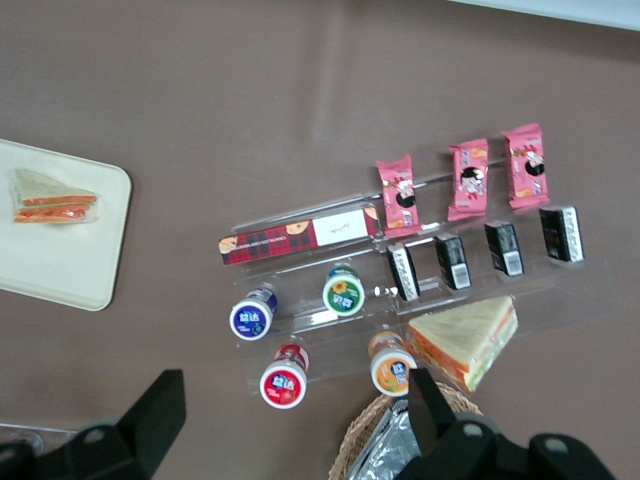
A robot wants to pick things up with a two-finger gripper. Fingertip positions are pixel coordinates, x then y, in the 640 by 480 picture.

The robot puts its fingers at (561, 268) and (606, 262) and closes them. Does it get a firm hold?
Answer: No

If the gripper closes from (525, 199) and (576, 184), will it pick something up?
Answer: No

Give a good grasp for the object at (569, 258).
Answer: [[536, 240], [583, 228]]

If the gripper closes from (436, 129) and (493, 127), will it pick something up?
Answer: No

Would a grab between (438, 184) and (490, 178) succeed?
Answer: Yes

